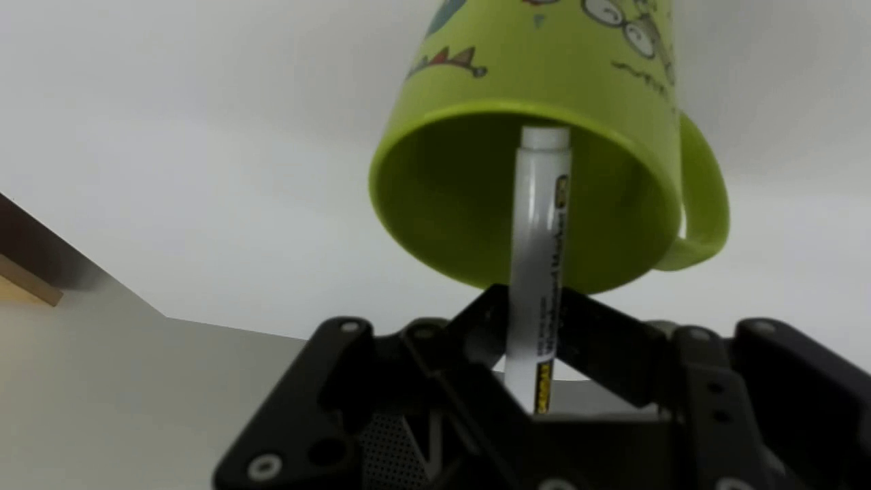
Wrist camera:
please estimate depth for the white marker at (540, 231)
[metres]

0.134 metres

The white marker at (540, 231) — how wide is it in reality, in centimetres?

1.4 centimetres

